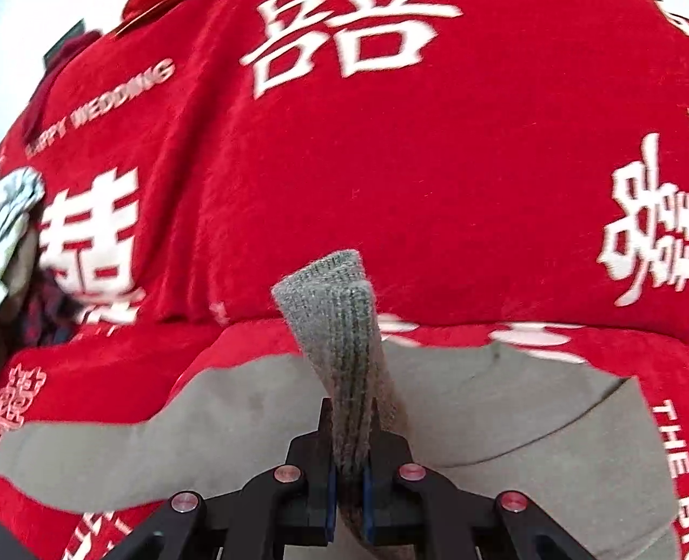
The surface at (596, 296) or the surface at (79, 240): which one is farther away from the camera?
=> the surface at (79, 240)
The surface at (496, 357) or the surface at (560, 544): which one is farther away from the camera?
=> the surface at (496, 357)
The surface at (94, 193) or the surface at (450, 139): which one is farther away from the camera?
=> the surface at (94, 193)
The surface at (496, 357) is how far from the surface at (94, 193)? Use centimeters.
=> about 65.6 cm
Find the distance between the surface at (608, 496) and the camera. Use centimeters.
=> about 15.6 cm
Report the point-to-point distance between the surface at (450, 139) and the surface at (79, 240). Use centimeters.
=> about 61.9 cm
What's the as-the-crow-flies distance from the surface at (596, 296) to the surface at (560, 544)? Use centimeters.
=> about 37.0 cm
